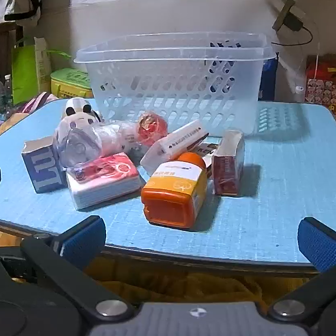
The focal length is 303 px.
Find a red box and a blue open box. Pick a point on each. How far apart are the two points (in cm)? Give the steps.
Red box: at (228, 162), depth ≈ 28.8 cm
Blue open box: at (43, 167), depth ≈ 30.7 cm
Offset across the image ≈ 20.4 cm
Depth offset = 30.7 − 28.8 = 1.9 cm
Distance = √(offset across the image² + depth offset²) = √(20.4² + 1.9²) = 20.5 cm
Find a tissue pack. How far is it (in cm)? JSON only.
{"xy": [103, 181], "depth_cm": 29.1}
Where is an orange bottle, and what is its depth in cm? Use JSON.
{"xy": [175, 191], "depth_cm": 25.3}
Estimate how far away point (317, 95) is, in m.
1.105
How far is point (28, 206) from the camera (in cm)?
29.3
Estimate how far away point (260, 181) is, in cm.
33.0
